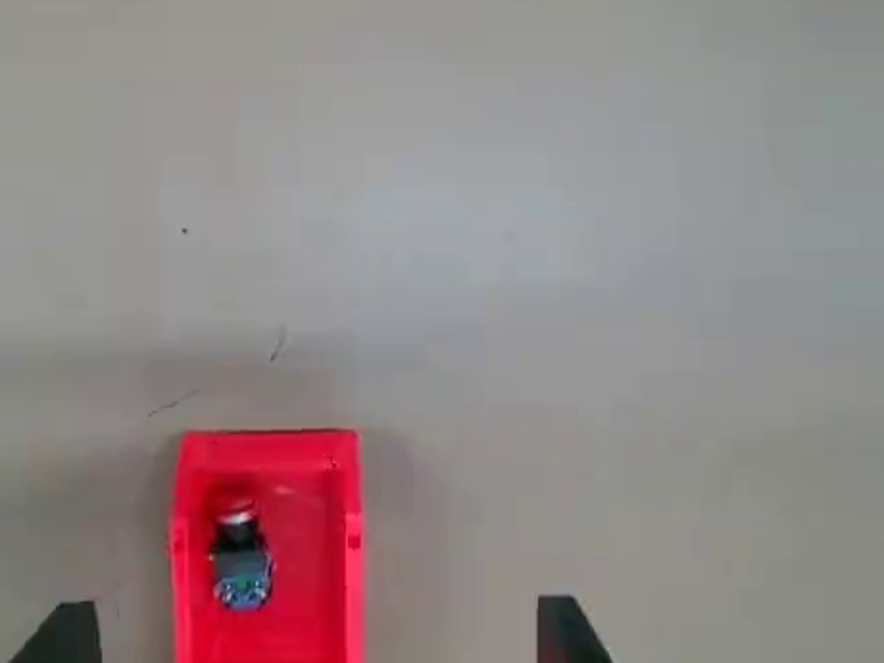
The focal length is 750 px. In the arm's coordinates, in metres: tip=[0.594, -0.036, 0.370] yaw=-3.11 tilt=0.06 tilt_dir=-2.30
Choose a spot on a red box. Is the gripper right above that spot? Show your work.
Red box: pixel (268, 581)
Spot straight below the gripper: (333, 385)
Gap right in the image ~ -0.044 m
Gap up in the image ~ -0.125 m
Image right, in the arm's axes = (cos(yaw), sin(yaw)) = (cos(-3.11), sin(-3.11)) = (-1.000, -0.032)
Image up, in the arm's axes = (-sin(yaw), cos(yaw)) = (0.032, -1.000)
Move = gap right * image right + gap up * image up = -0.044 * (-1.000, -0.032) + (-0.125) * (0.032, -1.000) = (0.040, 0.126) m
Target = tip + move = (0.594, -0.036) + (0.040, 0.126) = (0.634, 0.090) m
Distance to move = sqrt(0.040**2 + 0.126**2) = 0.132 m
Lined up (within 0.02 m)? 0.132 >= 0.02, so no
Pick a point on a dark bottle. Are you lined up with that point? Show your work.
Dark bottle: pixel (237, 546)
Spot straight below the gripper: (333, 385)
Gap right in the image ~ -0.063 m
Gap up in the image ~ -0.099 m
Image right, in the arm's axes = (cos(yaw), sin(yaw)) = (cos(-3.11), sin(-3.11)) = (-1.000, -0.032)
Image up, in the arm's axes = (-sin(yaw), cos(yaw)) = (0.032, -1.000)
Move = gap right * image right + gap up * image up = -0.063 * (-1.000, -0.032) + (-0.099) * (0.032, -1.000) = (0.060, 0.101) m
Target = tip + move = (0.594, -0.036) + (0.060, 0.101) = (0.654, 0.065) m
Distance to move = sqrt(0.060**2 + 0.101**2) = 0.117 m
Lined up (within 0.02 m)? 0.117 >= 0.02, so no
